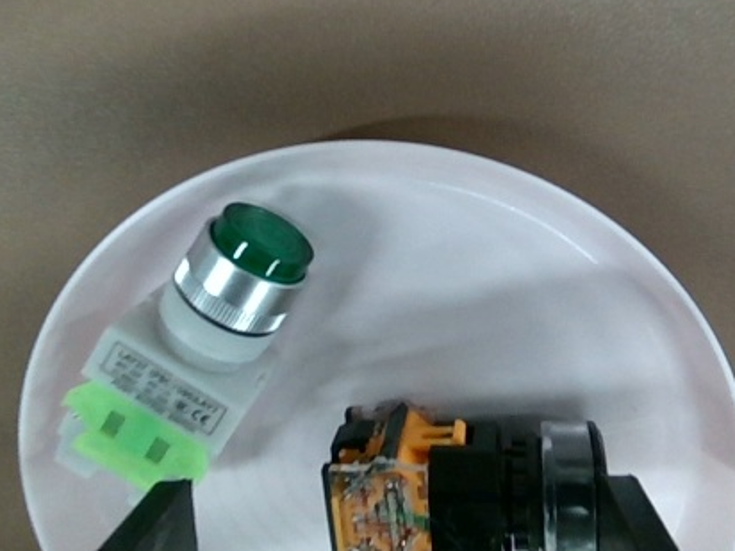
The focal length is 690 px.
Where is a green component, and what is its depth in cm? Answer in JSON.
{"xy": [123, 439], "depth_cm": 16.0}
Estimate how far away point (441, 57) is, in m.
0.163
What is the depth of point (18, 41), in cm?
16.6
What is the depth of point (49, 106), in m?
0.170
